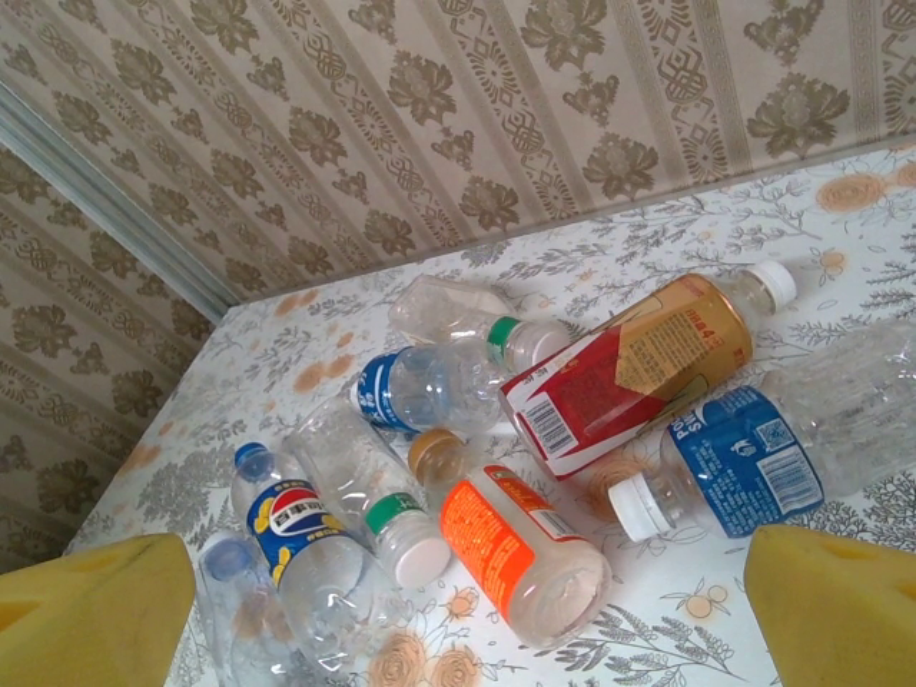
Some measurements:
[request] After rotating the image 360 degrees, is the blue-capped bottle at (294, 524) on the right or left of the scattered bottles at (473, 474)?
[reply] left
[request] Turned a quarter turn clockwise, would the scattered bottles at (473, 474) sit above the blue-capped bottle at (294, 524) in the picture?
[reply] no
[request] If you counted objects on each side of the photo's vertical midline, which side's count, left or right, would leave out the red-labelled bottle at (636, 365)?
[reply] left
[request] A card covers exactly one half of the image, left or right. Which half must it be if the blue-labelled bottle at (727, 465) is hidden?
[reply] right
